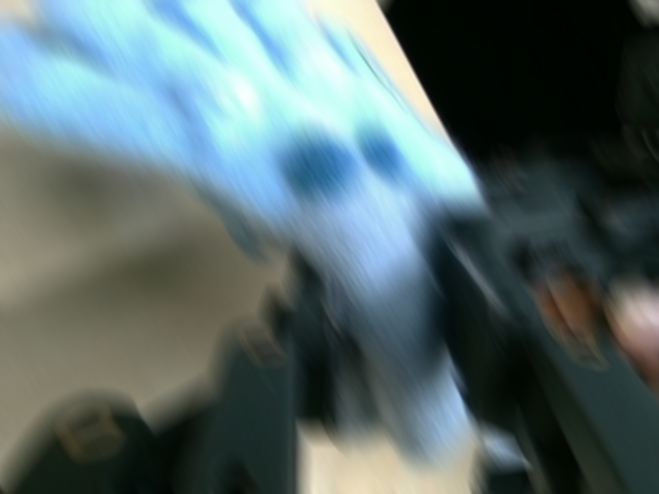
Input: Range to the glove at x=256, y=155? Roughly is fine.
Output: approx. 98 mm
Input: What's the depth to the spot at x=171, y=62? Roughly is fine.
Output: approx. 103 mm
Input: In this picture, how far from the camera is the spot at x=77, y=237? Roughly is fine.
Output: approx. 126 mm
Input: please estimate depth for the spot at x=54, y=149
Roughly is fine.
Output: approx. 131 mm
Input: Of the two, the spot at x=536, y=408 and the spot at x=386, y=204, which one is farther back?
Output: the spot at x=386, y=204
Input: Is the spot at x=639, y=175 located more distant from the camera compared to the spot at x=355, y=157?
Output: yep
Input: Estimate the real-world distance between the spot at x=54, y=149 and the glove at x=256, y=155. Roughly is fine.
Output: approx. 71 mm
